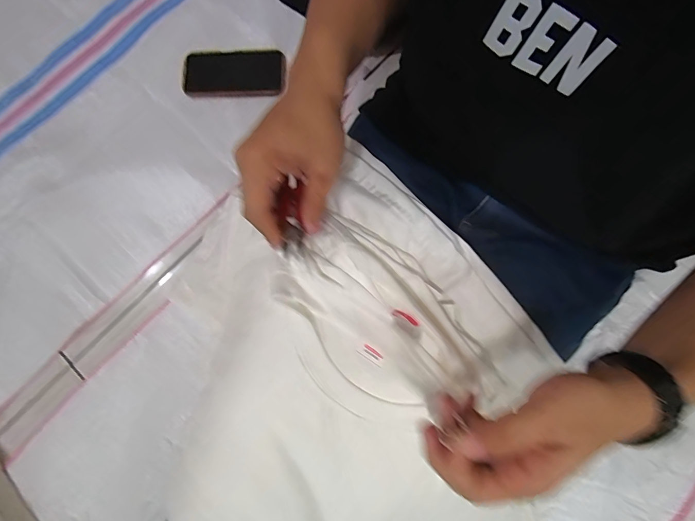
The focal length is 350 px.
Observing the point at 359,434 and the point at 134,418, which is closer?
the point at 359,434

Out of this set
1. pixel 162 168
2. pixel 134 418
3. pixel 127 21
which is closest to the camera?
pixel 134 418

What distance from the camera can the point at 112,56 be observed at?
2.103 ft

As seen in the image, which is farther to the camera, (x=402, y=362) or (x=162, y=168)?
(x=162, y=168)

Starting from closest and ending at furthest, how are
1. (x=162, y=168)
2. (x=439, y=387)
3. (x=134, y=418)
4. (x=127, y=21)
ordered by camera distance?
1. (x=439, y=387)
2. (x=134, y=418)
3. (x=162, y=168)
4. (x=127, y=21)

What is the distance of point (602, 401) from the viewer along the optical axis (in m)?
0.208

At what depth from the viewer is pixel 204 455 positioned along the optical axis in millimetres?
336

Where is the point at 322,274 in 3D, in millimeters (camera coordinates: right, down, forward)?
(-22, 14, 329)

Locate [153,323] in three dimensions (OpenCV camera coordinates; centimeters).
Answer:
(-28.7, 9.5, 53.7)

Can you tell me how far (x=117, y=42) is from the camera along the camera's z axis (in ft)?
2.117

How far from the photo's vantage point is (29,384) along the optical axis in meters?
0.520

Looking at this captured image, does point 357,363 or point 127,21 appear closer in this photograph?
point 357,363

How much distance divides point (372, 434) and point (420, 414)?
0.051 m

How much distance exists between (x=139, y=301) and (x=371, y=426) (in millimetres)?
411

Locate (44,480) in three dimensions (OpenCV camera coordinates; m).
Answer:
(-0.406, 0.297, 0.486)

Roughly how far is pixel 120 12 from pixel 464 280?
75.0 cm

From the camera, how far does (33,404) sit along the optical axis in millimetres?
518

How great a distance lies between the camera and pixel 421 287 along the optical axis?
1.076 ft

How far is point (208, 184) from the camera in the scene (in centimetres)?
57.4

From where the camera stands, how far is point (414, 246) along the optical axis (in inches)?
13.22

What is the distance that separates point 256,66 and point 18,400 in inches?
24.27

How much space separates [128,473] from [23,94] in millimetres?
637

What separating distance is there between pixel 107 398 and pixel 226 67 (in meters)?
0.546
